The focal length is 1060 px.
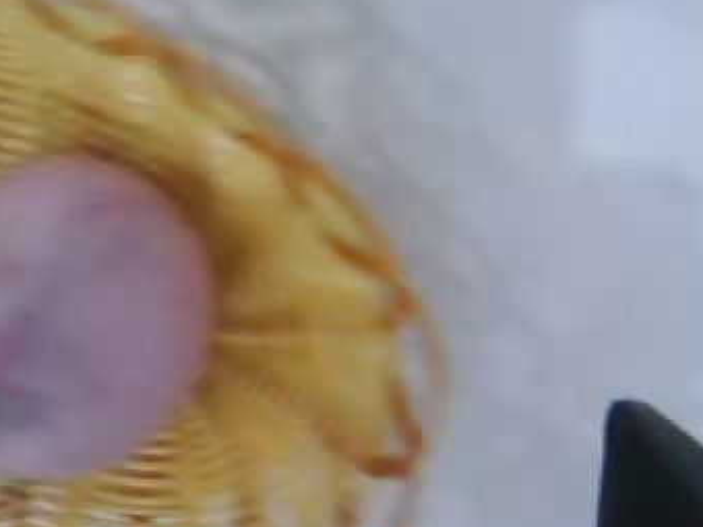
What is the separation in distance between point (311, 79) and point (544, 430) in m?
0.088

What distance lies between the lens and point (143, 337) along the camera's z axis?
0.696 feet

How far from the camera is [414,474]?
23.1 cm

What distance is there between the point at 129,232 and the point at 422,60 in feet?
0.224

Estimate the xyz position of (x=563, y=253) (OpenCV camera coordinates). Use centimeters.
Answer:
(4.3, -0.2, 21.8)

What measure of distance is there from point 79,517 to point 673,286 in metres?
0.137

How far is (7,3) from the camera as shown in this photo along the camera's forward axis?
0.219 meters

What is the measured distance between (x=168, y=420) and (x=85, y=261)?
4.0 centimetres

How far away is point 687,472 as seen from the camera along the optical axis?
0.105 metres

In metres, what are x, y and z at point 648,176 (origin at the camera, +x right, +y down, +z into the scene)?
(0.059, -0.017, 0.213)

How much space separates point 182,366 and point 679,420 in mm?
102

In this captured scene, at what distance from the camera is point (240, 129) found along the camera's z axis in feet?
0.714

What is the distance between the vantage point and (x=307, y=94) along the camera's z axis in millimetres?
215

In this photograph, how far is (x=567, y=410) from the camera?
0.225 meters

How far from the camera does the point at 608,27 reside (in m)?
0.207

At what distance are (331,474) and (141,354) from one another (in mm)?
51

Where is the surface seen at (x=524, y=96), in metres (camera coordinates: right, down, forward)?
(0.034, -0.033, 0.212)

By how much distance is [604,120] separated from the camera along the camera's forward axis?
21.1 cm
